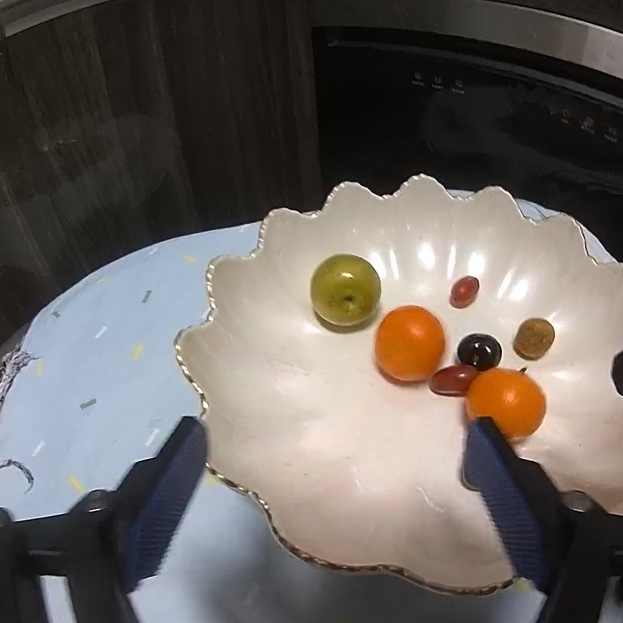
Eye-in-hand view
(1) To pick up the green fruit, how wide is it across? Answer in a sentence.
Solution: It measures about 1.8 in.
(2) How far back from the lens is the green fruit? Tell me briefly.
Solution: Estimated at 10.0 in.
(3) For the log: distance between the green fruit at (346, 283) and the white scalloped bowl at (349, 461)? Answer in a sentence.
Solution: They're about 4.3 in apart.
(4) So how far away from us is the white scalloped bowl in this picture? Tell me briefly.
Solution: 8.2 in or so.
